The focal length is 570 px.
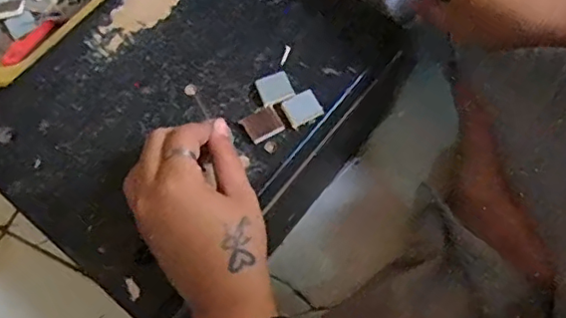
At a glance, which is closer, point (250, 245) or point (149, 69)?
point (250, 245)

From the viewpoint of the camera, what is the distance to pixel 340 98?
0.41 metres

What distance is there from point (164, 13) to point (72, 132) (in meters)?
0.12

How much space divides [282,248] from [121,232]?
17.6 cm

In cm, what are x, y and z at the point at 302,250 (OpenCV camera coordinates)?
(1.8, 8.2, 51.1)

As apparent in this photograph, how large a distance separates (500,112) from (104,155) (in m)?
0.30

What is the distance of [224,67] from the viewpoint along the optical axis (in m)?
0.42

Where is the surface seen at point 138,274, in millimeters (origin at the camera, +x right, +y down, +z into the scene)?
(-92, 73, 366)

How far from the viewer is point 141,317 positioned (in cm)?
36.1

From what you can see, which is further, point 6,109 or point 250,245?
point 6,109

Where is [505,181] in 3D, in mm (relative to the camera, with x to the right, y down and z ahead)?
(172, 18, 429)

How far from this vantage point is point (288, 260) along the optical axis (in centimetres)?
50.6

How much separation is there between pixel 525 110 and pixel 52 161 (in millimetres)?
345

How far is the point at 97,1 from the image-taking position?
1.469 feet

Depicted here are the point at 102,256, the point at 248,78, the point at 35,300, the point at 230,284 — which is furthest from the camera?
the point at 35,300

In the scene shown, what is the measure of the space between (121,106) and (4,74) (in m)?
0.10

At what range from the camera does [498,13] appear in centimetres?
33.0

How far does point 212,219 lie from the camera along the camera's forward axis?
31.6 centimetres

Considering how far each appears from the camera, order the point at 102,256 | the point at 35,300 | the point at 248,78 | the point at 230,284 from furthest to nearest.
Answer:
the point at 35,300 → the point at 248,78 → the point at 102,256 → the point at 230,284

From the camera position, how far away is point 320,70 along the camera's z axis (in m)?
0.41

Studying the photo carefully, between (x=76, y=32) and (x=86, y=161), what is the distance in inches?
4.30

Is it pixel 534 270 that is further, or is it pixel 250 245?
pixel 534 270

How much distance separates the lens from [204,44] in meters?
0.43
